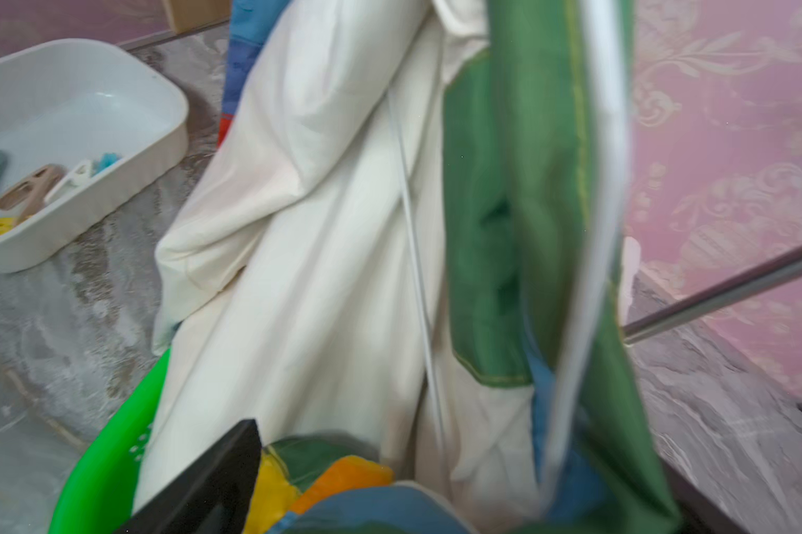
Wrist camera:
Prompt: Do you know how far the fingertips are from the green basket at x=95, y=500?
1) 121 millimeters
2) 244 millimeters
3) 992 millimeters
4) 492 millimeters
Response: 2

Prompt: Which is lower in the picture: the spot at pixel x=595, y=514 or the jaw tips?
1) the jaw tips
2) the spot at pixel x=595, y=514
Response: 2

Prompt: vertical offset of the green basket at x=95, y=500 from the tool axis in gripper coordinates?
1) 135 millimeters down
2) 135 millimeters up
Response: 1

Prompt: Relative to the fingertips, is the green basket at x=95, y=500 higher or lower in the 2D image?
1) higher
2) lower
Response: 2

